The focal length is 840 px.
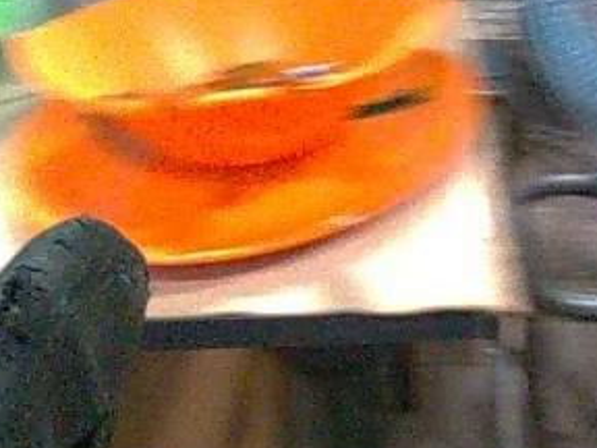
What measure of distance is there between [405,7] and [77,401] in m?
0.359

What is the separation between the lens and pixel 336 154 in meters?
0.378

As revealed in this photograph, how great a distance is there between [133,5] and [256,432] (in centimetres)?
54.6

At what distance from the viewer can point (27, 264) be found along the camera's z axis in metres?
0.081

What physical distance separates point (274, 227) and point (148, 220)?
5.8 cm

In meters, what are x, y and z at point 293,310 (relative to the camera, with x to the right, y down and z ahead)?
(-0.001, 0.031, 0.304)

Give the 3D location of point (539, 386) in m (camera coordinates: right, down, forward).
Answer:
(0.206, 0.138, 0.707)

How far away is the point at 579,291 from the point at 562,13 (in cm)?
24.0

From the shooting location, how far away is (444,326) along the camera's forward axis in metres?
0.296

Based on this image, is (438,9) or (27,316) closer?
(27,316)

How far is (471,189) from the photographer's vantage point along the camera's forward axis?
0.350m

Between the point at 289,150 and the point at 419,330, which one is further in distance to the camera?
the point at 289,150

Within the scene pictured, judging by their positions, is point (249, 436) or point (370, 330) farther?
point (249, 436)

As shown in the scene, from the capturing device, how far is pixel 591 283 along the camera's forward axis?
0.729 metres

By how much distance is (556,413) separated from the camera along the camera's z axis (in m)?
0.700

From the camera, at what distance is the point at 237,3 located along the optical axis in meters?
0.468

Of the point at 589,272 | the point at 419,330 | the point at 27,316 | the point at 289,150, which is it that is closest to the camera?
the point at 27,316

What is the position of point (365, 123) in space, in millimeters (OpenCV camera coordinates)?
(32, -47, 389)

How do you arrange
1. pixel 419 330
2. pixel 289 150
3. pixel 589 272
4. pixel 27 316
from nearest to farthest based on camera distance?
pixel 27 316
pixel 419 330
pixel 289 150
pixel 589 272

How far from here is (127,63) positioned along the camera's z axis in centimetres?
43.7

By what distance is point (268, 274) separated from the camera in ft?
1.061

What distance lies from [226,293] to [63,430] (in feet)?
0.786

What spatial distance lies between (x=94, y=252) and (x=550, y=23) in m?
0.673
